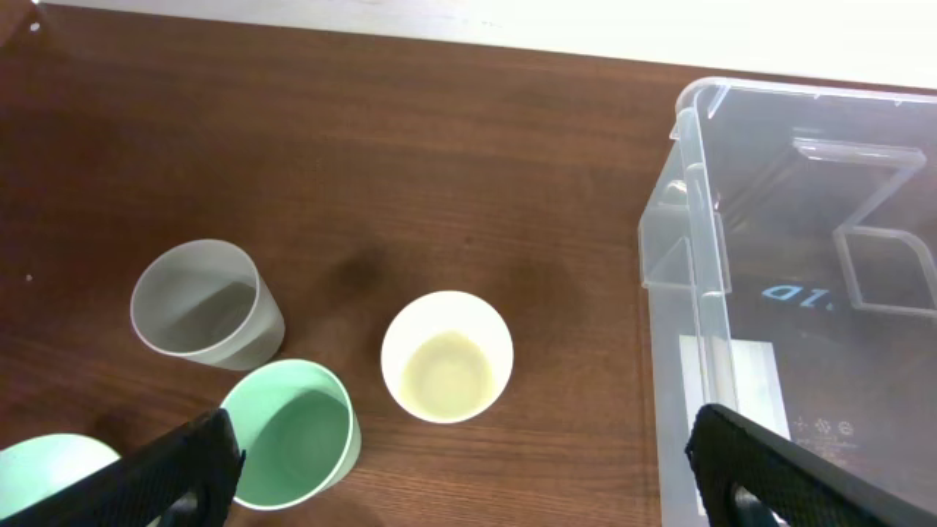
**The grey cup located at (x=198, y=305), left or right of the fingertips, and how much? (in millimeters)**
Left: 198 mm.

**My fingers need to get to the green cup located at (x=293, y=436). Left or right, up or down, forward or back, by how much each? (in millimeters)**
Left: 122 mm, down: 181 mm, forward: 173 mm.

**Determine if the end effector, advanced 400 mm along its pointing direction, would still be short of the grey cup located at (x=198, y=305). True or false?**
False.

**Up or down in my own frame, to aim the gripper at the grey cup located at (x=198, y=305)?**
Down.

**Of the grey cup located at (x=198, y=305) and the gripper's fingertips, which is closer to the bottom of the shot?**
The gripper's fingertips.

